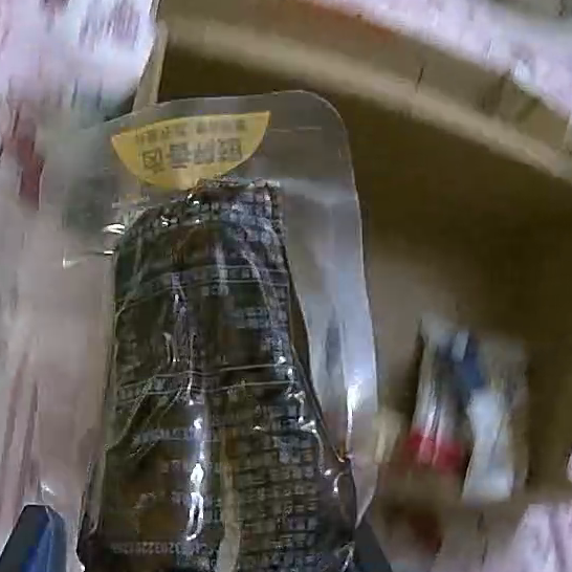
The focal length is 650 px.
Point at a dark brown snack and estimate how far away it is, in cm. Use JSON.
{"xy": [219, 521], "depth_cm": 10.7}
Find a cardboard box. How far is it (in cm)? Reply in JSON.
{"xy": [487, 199], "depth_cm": 34.9}
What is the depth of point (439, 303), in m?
0.39
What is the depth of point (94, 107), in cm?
42.1
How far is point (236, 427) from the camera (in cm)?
11.2
